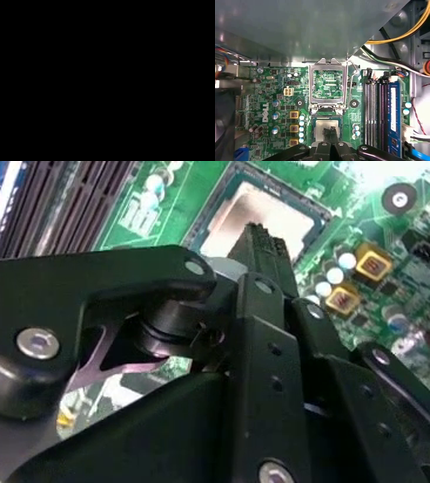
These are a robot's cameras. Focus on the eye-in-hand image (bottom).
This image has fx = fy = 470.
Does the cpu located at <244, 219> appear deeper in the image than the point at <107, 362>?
yes
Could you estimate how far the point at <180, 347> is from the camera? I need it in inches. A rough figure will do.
4in
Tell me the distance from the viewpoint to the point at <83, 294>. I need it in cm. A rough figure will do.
9cm
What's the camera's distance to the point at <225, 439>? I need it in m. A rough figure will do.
0.07m
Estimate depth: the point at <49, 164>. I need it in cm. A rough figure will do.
16cm
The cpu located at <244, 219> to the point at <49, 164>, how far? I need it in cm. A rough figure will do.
7cm
